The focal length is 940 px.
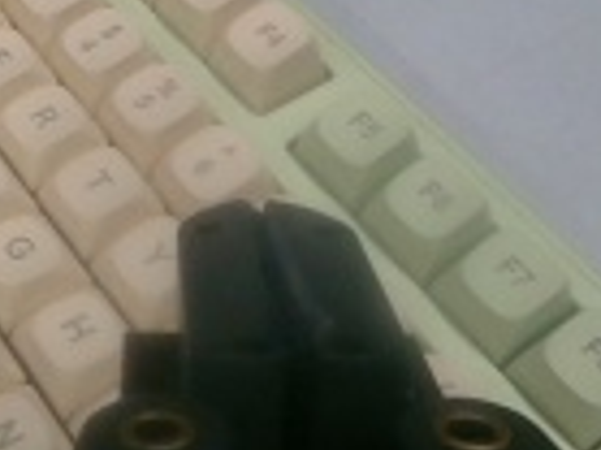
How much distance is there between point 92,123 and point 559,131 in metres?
0.120

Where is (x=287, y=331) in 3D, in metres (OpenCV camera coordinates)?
(-0.001, 0.009, 0.081)

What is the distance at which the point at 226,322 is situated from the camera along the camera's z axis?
81 millimetres

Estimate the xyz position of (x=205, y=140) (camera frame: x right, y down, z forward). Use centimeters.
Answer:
(-1.8, -1.5, 17.1)

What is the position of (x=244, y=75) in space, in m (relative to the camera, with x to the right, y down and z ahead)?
(-0.011, -0.029, 0.184)

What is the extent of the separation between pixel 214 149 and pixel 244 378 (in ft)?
0.319

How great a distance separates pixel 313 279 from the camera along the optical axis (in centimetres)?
8.6

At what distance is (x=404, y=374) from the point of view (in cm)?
7.7

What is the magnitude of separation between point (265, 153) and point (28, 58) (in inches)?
2.00

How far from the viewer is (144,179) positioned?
0.172 m

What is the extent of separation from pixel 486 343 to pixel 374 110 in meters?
0.047

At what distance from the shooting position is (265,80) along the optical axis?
7.21 inches

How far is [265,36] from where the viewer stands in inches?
7.32

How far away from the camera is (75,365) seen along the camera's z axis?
0.145 m

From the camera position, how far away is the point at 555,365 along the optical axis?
0.501 ft

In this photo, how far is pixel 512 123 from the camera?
238 millimetres

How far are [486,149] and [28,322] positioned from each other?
12.5 cm
